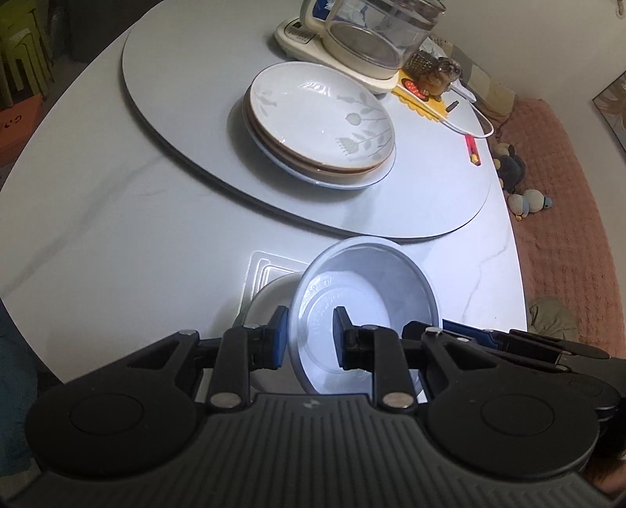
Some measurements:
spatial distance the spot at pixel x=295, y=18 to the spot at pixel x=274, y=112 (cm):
29.7
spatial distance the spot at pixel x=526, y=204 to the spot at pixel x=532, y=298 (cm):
49.7
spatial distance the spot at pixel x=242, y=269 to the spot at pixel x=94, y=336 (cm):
17.0
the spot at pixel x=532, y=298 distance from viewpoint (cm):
108.2
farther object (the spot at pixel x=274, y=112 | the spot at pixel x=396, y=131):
spot at pixel x=396, y=131
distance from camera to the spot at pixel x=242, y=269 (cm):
29.3
